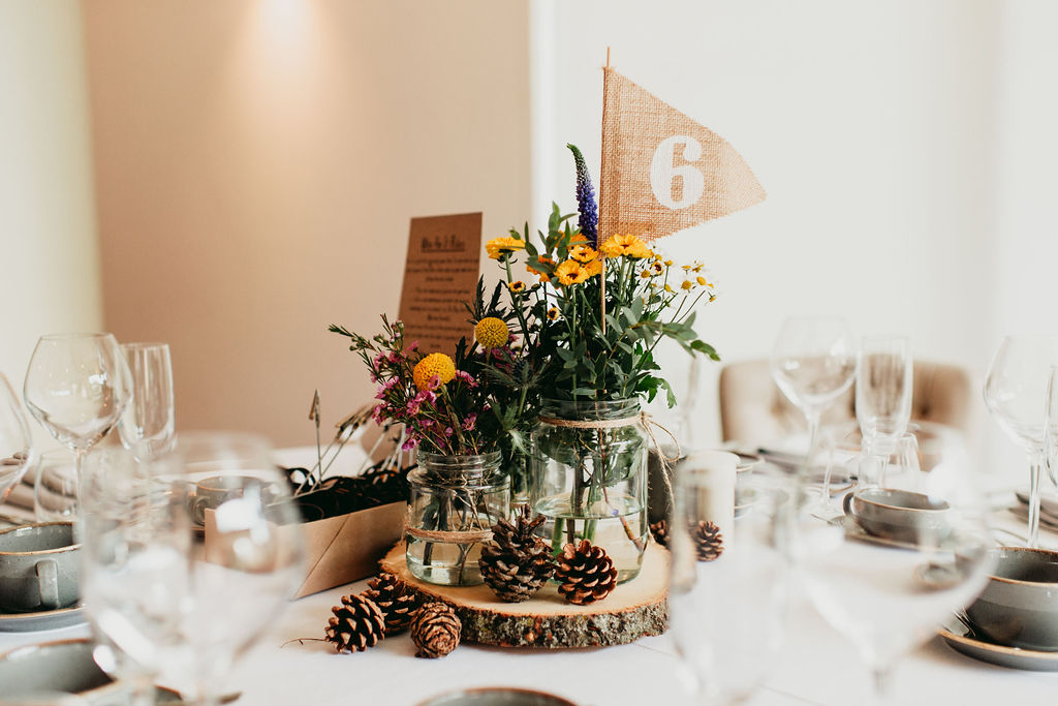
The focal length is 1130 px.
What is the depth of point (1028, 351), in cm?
100.5
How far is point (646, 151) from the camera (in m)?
0.928
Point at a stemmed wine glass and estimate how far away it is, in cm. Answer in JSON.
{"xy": [814, 369], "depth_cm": 121.3}
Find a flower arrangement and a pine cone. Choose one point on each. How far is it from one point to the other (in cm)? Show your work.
Flower arrangement: pixel (600, 306), depth ~ 89.9 cm
Pine cone: pixel (517, 559), depth ~ 83.7 cm
Offset in the image plane ~ 20.0 cm
Depth offset = 89.9 - 83.7 = 6.2 cm
Straight-line distance = sqrt(offset in the image plane**2 + depth offset**2) = sqrt(20.0**2 + 6.2**2) = 20.9 cm
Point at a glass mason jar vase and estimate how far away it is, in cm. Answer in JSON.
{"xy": [592, 478], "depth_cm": 87.5}
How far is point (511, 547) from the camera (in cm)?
83.7
